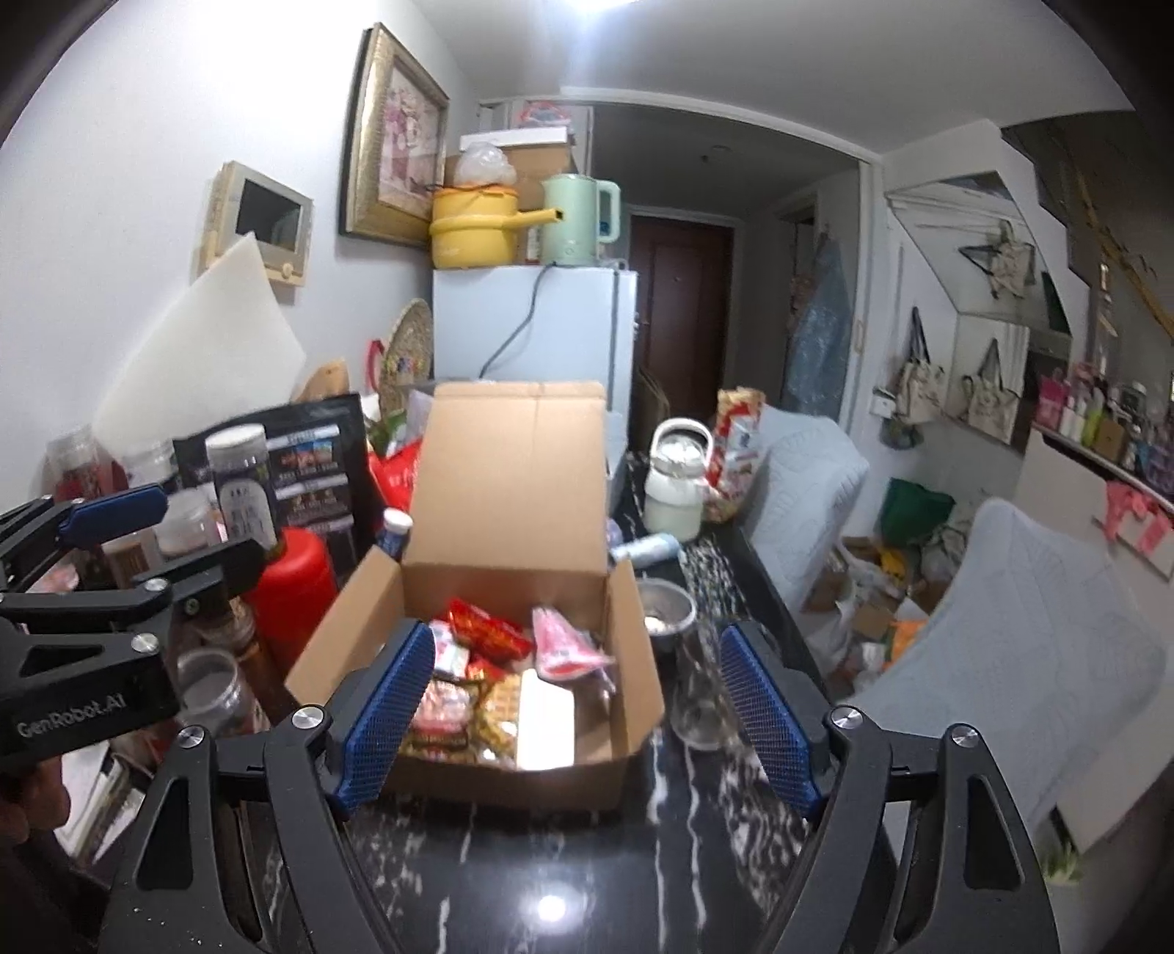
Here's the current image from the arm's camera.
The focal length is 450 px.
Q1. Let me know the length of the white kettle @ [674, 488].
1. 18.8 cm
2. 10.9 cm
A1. 1.

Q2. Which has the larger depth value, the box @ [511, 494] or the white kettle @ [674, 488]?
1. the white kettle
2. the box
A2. 1.

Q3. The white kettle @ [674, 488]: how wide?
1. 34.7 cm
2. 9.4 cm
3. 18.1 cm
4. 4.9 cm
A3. 2.

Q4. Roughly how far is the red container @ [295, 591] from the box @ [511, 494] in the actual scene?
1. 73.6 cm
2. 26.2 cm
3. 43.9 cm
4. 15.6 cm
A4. 2.

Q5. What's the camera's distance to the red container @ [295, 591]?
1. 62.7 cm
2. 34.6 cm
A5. 2.

